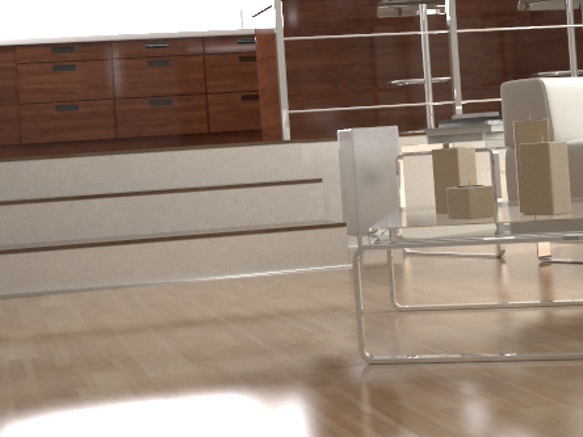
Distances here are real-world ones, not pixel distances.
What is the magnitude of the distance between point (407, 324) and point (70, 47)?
520cm

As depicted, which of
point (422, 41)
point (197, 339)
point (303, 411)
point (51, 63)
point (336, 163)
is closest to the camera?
point (303, 411)

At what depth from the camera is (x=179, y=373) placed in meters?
2.17

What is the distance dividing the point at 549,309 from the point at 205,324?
2.64 ft

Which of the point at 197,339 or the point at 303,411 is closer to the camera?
the point at 303,411

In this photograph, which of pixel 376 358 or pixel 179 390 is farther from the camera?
pixel 376 358

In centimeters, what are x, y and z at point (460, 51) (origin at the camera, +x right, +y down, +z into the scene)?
(91, -90, 622)

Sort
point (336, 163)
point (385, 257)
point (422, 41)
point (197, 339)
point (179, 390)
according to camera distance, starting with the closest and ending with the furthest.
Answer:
point (179, 390), point (197, 339), point (385, 257), point (336, 163), point (422, 41)

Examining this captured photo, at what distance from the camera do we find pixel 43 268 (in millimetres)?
3694

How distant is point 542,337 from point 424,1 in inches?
149

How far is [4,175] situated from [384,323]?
199cm

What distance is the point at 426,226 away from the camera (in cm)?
212

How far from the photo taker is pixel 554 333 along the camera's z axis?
237cm

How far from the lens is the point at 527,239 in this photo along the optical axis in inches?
82.2

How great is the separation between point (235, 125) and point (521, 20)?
215cm

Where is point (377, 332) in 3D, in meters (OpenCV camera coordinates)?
(0.18, 0.24, 2.51)

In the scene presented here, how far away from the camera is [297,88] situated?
5.99 meters

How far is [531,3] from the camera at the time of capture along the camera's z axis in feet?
19.9

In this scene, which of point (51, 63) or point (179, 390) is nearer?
point (179, 390)

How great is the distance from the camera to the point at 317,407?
1819mm

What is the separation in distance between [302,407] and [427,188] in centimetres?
308

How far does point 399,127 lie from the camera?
20.2ft

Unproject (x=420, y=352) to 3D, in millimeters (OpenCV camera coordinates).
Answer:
(246, 255, 2247)
